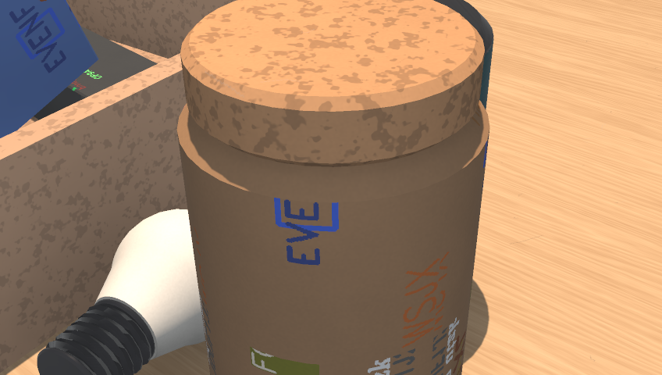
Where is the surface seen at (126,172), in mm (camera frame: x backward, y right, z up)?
(-289, -75, 6)

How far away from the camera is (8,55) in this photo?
10.99 inches

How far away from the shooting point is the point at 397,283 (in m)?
0.163

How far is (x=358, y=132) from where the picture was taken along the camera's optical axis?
0.144m

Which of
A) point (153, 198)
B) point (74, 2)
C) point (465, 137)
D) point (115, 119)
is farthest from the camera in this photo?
point (74, 2)

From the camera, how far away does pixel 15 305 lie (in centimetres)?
26.5

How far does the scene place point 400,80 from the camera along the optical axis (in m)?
0.147

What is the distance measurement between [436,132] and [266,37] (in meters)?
0.042

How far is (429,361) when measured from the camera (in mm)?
183

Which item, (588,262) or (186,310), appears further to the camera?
(588,262)

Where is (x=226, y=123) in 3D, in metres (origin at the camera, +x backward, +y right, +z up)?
(-0.151, -0.020, 0.012)

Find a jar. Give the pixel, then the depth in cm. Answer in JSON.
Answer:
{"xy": [333, 184], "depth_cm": 15.0}

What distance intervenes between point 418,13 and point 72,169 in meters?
0.145

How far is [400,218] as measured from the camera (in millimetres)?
154

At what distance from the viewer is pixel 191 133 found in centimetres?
16.7

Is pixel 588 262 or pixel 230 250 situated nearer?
pixel 230 250

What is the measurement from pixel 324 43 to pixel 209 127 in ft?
0.098

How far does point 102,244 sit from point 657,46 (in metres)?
0.373
